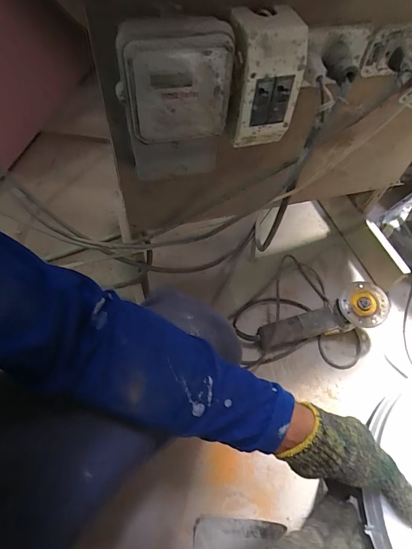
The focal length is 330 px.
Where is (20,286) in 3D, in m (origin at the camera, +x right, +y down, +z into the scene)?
(-0.135, 0.009, 0.241)

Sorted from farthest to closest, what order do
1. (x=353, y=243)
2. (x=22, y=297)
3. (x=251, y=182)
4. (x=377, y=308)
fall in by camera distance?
(x=353, y=243)
(x=377, y=308)
(x=251, y=182)
(x=22, y=297)

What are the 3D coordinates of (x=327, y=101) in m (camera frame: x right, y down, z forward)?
(0.150, -0.215, 0.412)

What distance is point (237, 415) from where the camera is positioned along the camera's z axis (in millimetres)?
309

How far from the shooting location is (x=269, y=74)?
0.36 meters

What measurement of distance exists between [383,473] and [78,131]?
1309mm

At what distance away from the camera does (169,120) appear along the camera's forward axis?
15.54 inches

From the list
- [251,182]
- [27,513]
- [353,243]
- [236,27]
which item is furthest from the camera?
[353,243]

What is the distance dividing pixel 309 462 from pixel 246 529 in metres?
0.33

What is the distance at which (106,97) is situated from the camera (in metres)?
0.41

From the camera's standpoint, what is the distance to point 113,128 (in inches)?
17.29

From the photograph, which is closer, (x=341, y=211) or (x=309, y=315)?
(x=309, y=315)

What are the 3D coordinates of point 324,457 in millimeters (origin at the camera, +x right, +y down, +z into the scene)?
(113, 176, 318)

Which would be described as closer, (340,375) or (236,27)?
(236,27)

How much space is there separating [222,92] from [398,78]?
0.768 feet

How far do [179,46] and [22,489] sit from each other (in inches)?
17.18

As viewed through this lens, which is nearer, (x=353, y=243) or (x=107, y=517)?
(x=107, y=517)

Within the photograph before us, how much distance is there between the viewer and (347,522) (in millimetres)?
366

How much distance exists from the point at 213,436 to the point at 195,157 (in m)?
0.34

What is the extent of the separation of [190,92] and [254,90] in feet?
0.23

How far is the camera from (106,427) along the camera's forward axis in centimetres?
33.8

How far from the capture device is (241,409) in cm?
30.9

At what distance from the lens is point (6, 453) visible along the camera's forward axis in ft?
0.98
